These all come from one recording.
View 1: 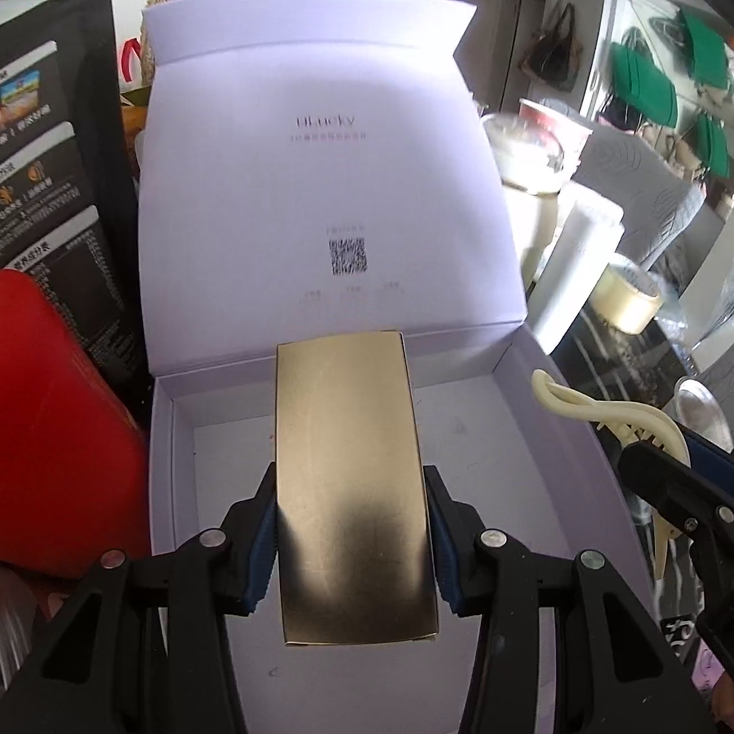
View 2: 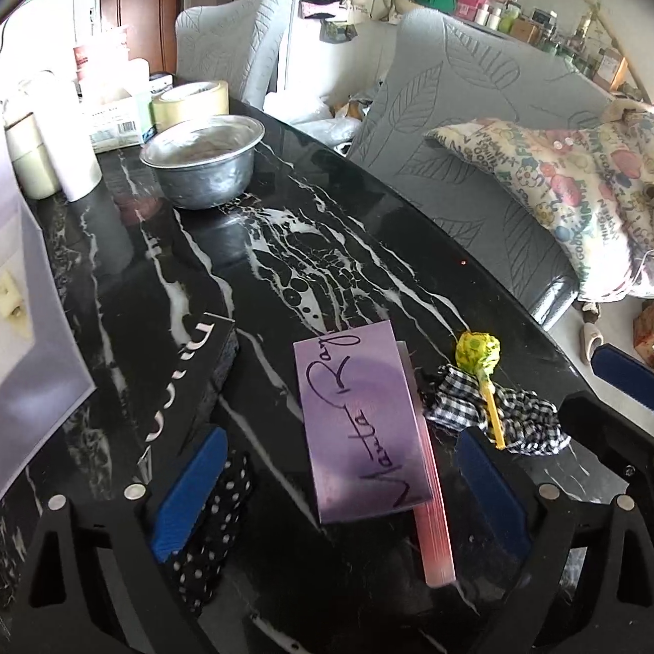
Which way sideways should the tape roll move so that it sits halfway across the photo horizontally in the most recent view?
Right

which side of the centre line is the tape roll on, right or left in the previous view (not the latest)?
Right

